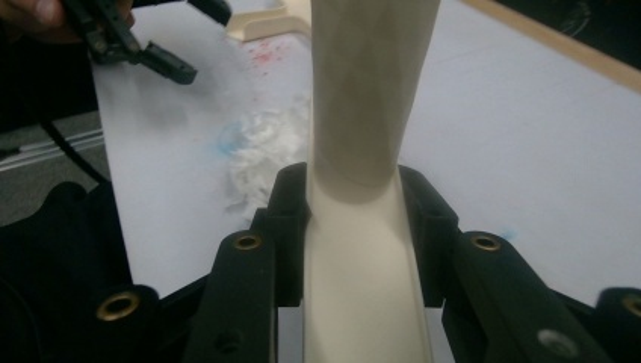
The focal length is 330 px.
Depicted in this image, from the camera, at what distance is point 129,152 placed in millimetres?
262

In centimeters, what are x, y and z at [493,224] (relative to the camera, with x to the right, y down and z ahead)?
(12.2, 3.0, 22.9)

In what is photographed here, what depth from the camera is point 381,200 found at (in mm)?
94

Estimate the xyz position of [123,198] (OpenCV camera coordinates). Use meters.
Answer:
(-0.140, 0.012, 0.232)

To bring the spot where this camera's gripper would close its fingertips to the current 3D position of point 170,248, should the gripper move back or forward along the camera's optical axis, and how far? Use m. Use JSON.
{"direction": "forward", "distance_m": 0.096}

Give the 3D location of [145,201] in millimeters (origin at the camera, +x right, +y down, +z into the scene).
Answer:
(-123, 14, 231)

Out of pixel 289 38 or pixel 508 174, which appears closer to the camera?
pixel 508 174

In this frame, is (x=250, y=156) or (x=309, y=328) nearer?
(x=309, y=328)

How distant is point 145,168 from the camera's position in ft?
0.82

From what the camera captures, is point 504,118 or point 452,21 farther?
point 452,21

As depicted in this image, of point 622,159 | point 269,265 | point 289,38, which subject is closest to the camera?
point 269,265

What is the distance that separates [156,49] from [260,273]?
0.27m

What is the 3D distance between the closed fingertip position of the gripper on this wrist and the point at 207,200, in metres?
0.15

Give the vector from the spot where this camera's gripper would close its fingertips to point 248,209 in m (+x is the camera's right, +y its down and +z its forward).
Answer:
(-0.058, 0.011, 0.117)

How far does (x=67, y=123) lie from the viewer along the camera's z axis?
4.006ft

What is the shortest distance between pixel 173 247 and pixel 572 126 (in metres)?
0.36

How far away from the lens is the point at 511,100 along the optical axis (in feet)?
1.07

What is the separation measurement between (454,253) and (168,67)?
27.7 cm

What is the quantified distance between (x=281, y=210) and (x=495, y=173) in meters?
0.23

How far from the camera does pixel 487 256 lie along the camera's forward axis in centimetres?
6.8

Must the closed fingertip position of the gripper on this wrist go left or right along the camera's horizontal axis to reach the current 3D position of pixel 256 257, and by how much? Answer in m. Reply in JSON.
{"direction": "left", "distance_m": 0.022}

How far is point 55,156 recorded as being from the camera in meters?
1.16

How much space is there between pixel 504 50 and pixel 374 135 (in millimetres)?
405

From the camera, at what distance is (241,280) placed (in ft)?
0.20

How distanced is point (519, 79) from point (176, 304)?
0.40 meters

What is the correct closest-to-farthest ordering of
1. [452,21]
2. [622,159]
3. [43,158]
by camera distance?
[622,159] < [452,21] < [43,158]

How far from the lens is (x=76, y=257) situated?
0.25 meters
